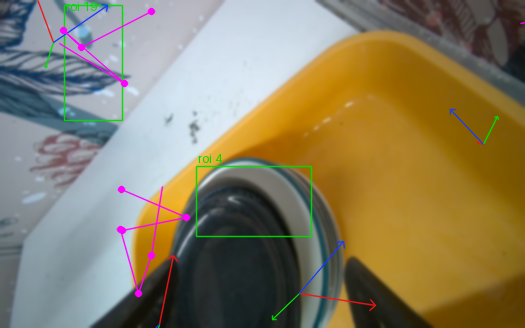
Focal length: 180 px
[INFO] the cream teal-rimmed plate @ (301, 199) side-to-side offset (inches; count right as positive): 1.4
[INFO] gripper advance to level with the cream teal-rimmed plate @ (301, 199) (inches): 2.5
